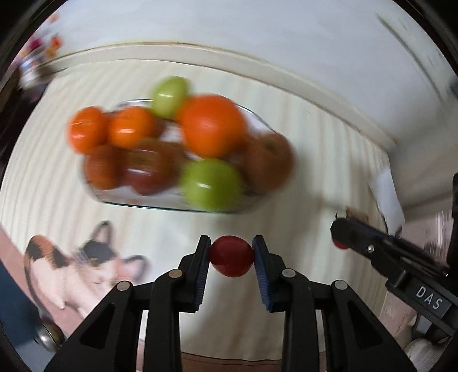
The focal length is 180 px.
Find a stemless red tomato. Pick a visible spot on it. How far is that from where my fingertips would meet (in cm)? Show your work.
Where the fingertips would meet: pixel (229, 239), depth ≈ 13.1 cm
Stemless red tomato: pixel (232, 257), depth ≈ 10.9 cm
Ahead = object depth − fingertip depth = 10.9 − 13.1 = -2.2 cm
Right of the fingertips ≈ 0.1 cm
Down from the fingertips ≈ 0.6 cm
Distance = √(ahead² + right² + down²) = √((-2.2)² + 0.1² + 0.6²) = 2.3 cm
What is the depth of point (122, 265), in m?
0.181
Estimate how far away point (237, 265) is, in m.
0.109
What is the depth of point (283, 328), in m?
0.194
